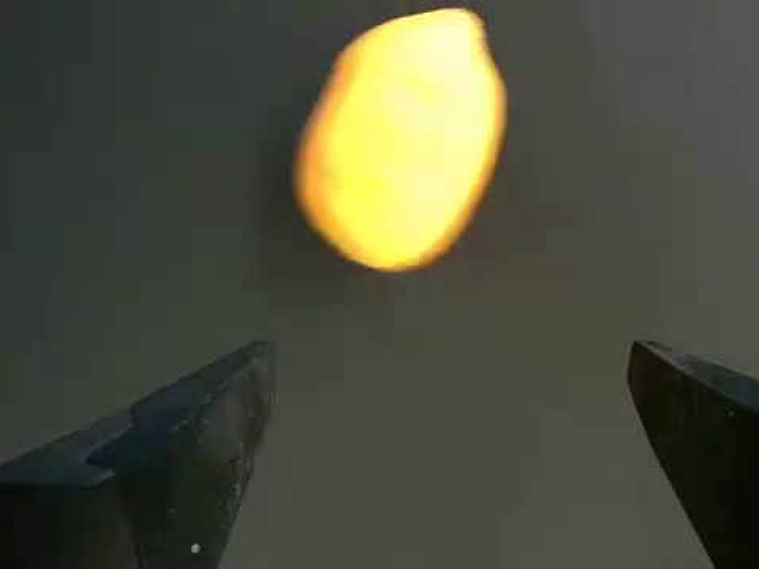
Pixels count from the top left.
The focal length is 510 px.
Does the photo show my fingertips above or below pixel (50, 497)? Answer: Above
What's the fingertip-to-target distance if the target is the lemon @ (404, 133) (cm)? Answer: About 6.6 centimeters
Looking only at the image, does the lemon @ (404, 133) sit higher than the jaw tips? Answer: Yes
